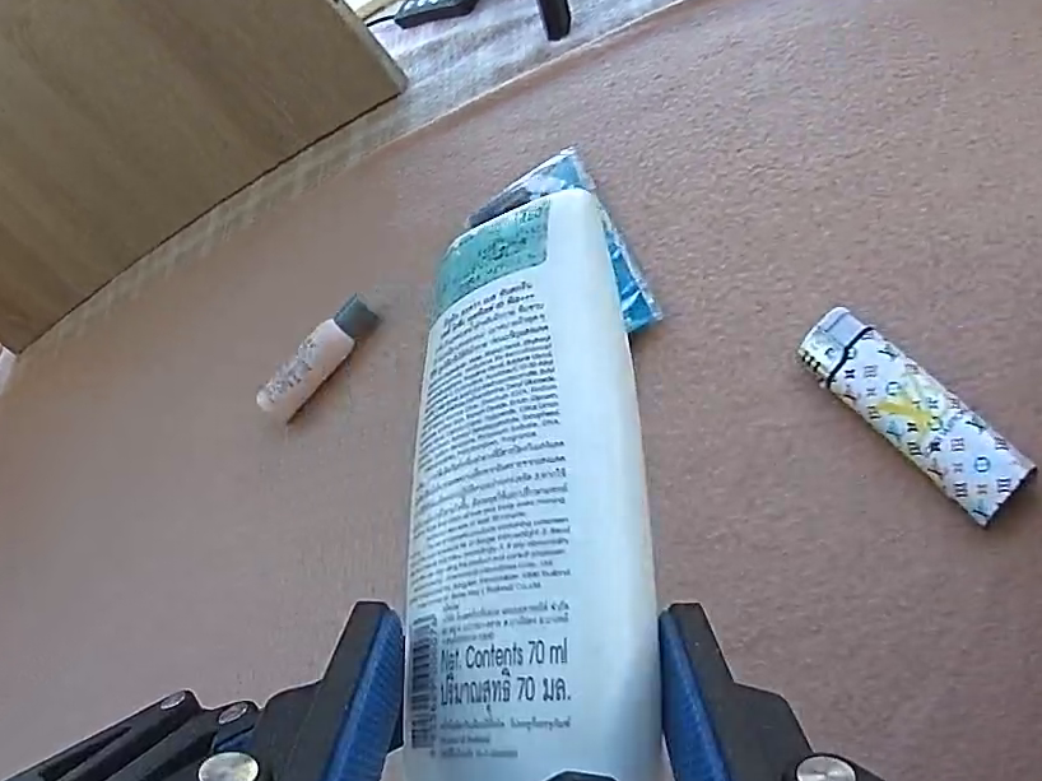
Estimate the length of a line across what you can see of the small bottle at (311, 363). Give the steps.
True size ≈ 7.0 cm
Opposite edges: (266, 412), (366, 305)
Size in pixels = √((366 − 266)² + (412 − 305)²) = 146 px
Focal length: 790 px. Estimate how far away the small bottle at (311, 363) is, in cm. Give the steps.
Distance = focal length × true size / size in pixels = 790 × 7.0 / 146 = 37.9 cm
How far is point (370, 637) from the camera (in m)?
0.11
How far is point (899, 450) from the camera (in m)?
0.20
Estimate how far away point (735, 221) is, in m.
0.27
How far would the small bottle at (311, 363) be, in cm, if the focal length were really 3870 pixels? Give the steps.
Distance = focal length × true size / size in pixels = 3870 × 7.0 / 146 = 185.5 cm
